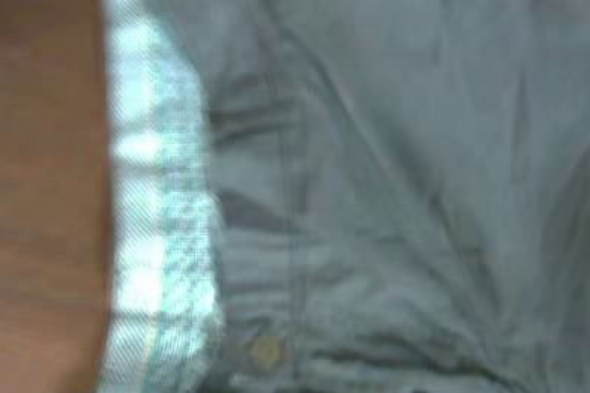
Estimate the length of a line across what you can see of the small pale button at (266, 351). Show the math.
True size ~ 1.9 cm
Edge pixels: (253, 339), (279, 364)
Size in the image = sqrt((279 - 253)**2 + (364 - 339)**2) = 36 px
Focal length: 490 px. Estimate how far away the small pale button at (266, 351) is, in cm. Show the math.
Depth = focal length * true size / size in the image = 490 * 1.9 / 36 = 25.9 cm
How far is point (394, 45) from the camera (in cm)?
27.6
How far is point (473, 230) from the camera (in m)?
0.282
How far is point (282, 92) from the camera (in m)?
0.257
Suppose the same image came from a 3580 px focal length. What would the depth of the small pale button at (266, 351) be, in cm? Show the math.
Depth = focal length * true size / size in the image = 3580 * 1.9 / 36 = 188.9 cm
